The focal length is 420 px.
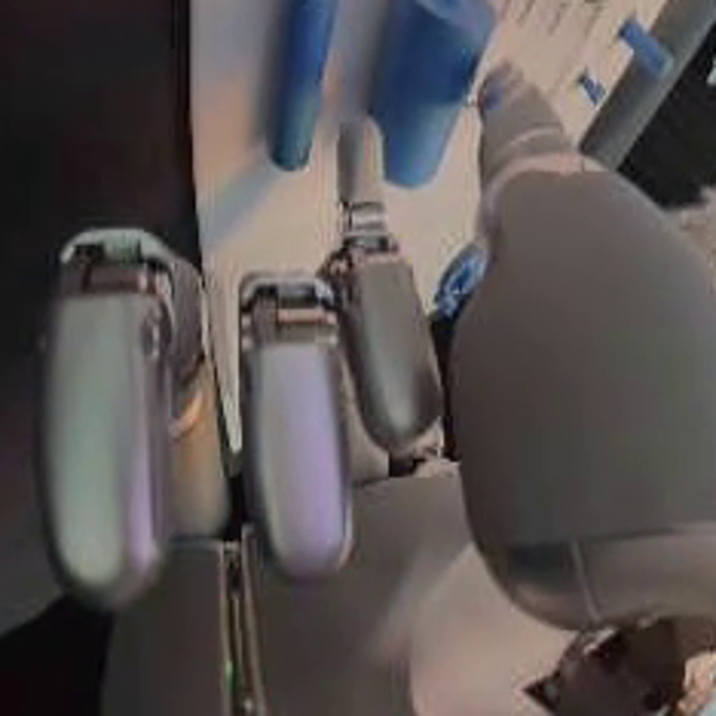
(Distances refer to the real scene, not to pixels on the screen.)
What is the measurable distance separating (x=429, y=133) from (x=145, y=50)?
0.092m

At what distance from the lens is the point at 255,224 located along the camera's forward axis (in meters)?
0.163

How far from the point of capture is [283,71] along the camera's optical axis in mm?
100

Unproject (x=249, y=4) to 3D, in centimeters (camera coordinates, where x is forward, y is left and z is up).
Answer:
(9.0, 3.2, 7.1)

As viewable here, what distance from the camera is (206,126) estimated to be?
11.3 cm

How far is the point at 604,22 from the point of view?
7.59 inches

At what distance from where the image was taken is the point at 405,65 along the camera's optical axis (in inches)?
4.46

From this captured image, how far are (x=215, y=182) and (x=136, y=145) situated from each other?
0.031 metres

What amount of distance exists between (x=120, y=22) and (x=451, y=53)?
0.301ft

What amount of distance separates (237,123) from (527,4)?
0.123m

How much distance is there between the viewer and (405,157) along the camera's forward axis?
14.1cm

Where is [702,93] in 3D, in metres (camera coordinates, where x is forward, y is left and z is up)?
(1.290, -1.614, 0.939)

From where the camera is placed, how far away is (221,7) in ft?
0.284

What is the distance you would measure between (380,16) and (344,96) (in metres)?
0.028

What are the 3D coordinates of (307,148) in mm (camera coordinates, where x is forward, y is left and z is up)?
(121, 17, 51)

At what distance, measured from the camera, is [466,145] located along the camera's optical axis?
219 millimetres

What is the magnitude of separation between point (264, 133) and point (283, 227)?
4.9cm

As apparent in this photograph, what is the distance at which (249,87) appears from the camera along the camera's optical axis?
0.111m
